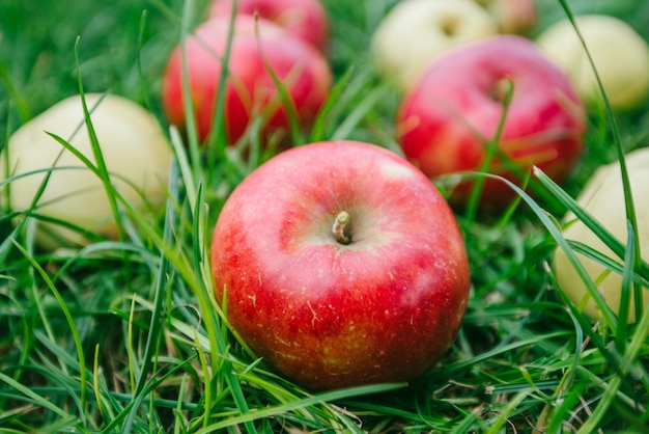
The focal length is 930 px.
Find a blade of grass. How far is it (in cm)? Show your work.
Pixel: (67, 320)
Edge pixels: (16, 243), (84, 419)
Size in pixels = √((84 - 16)² + (419 - 243)²) = 189 px
True size ≈ 5.6 cm
Depth = focal length · true size / size in pixels = 930 · 5.6 / 189 = 27.6 cm
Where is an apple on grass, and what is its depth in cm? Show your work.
Pixel: (340, 266)
Edge pixels: (230, 195), (454, 336)
Size in pixels = √((454 - 230)² + (336 - 195)²) = 265 px
True size ≈ 7.9 cm
Depth = focal length · true size / size in pixels = 930 · 7.9 / 265 = 27.7 cm
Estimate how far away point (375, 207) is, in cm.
28.8
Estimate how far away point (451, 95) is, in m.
0.386
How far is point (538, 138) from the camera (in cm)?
37.4
